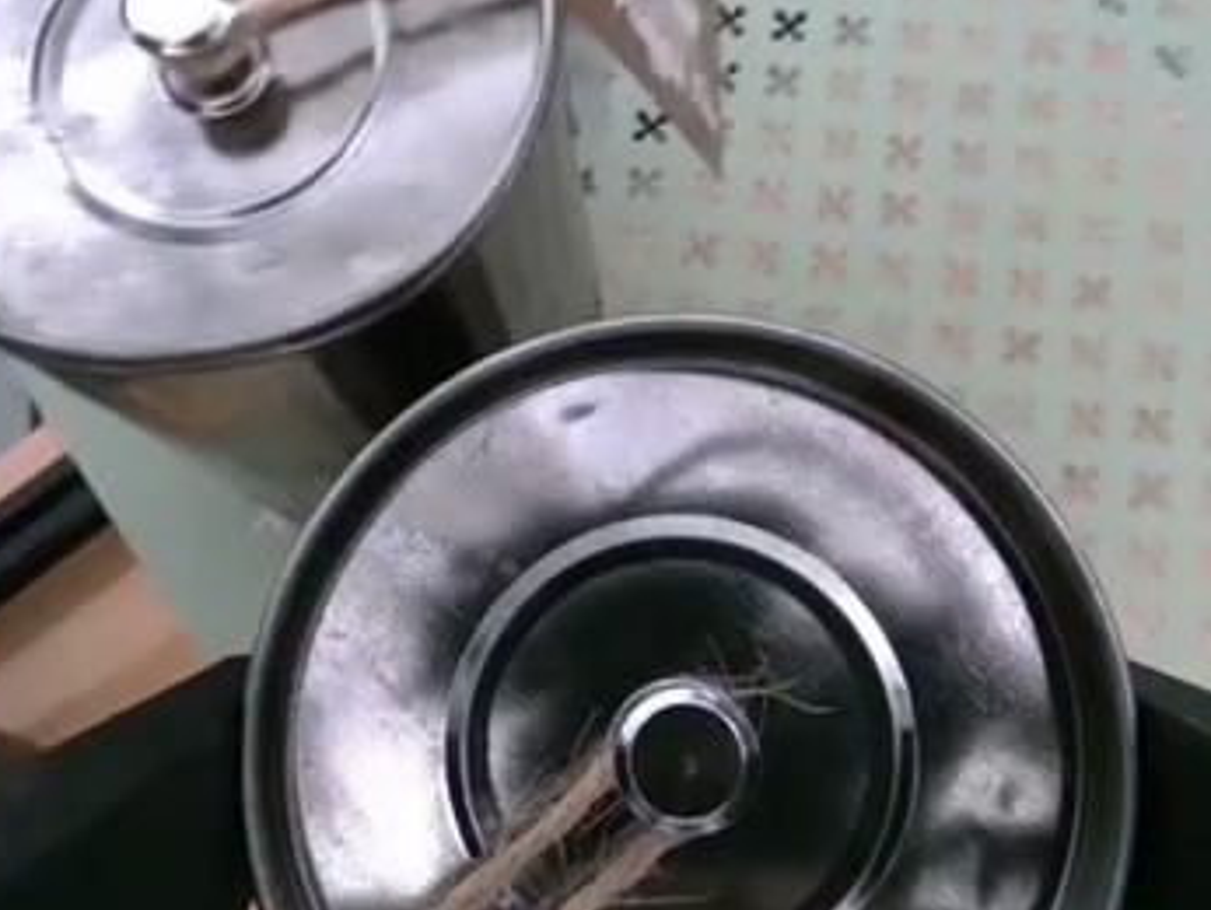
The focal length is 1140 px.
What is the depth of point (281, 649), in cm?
9.6
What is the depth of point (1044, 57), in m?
0.20
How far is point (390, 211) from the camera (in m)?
0.11
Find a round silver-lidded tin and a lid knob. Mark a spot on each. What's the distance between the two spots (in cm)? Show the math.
Round silver-lidded tin: at (687, 554), depth ≈ 9.6 cm
Lid knob: at (183, 15), depth ≈ 11.1 cm
Gap in the image plane ≈ 7.1 cm
Depth gap = 11.1 - 9.6 = 1.5 cm
Straight-line distance = sqrt(gap in the image plane^2 + depth gap^2) = sqrt(7.1^2 + 1.5^2) = 7.3 cm
